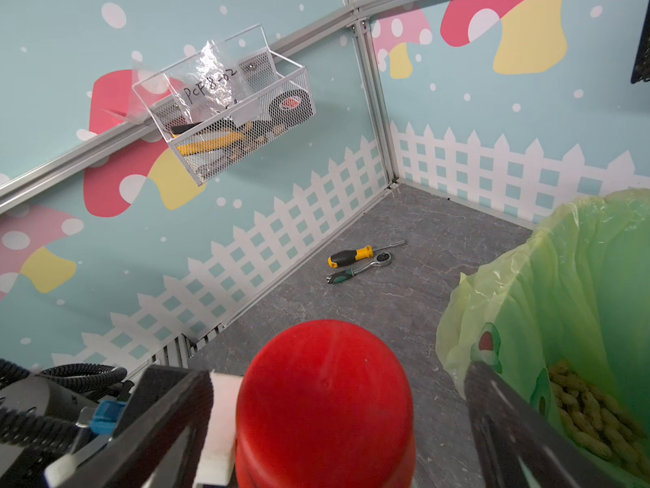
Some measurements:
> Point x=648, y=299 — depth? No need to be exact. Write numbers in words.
Two hundred thirty-three millimetres
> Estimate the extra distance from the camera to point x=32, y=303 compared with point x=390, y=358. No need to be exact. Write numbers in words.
Four hundred ten millimetres
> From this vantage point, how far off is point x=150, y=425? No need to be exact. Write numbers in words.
Seventy-two millimetres
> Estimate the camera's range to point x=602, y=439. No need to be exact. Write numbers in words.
Two hundred sixty-seven millimetres
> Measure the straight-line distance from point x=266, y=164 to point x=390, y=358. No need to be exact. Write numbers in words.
Six hundred nine millimetres
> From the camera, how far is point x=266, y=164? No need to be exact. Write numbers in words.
Six hundred fifty-two millimetres
